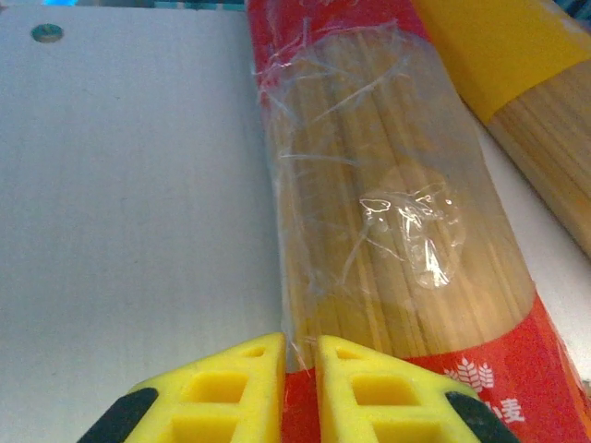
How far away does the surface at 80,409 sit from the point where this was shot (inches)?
3.7
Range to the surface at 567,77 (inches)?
5.9
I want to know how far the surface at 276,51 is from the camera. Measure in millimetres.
130
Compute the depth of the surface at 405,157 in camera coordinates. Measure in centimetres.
10.9
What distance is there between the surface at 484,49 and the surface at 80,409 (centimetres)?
20.3
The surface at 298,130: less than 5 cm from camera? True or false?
False.
